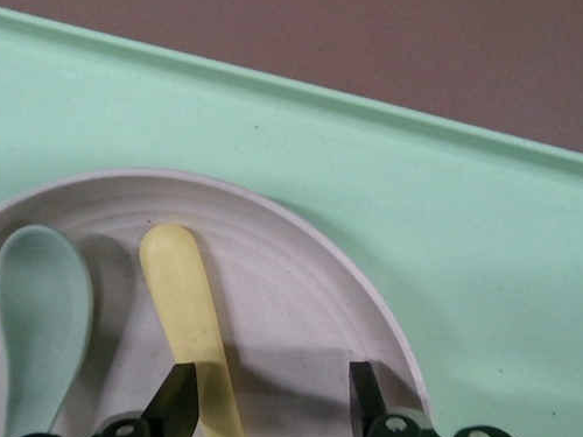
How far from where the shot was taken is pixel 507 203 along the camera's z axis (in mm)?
166

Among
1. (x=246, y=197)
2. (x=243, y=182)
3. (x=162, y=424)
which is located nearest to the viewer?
(x=162, y=424)

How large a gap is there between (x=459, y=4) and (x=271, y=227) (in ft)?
0.37

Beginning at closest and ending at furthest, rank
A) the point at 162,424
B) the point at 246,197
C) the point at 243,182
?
the point at 162,424 → the point at 246,197 → the point at 243,182

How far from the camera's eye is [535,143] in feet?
0.52

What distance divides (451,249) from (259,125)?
8.7 cm

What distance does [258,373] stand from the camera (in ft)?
0.56

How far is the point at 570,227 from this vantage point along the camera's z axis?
0.536 ft

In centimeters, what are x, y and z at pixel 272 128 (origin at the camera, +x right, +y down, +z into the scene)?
(-0.7, -3.5, 17.5)

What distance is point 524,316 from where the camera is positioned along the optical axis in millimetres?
164

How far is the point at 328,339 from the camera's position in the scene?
0.553 ft

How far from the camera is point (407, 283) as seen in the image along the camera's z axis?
0.17m

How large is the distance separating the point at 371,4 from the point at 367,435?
0.500 ft

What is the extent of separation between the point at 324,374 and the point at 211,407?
43 millimetres

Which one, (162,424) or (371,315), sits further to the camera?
(371,315)

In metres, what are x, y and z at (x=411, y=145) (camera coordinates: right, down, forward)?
(0.045, -0.028, 0.170)

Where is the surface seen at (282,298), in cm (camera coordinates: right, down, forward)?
(-0.3, 3.0, 17.1)

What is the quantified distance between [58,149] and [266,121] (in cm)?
8.4

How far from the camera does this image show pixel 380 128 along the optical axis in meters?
0.17

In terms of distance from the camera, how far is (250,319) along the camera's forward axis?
0.562 feet

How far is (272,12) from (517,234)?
127mm

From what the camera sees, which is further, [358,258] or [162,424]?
[358,258]

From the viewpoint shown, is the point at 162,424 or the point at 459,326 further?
the point at 459,326
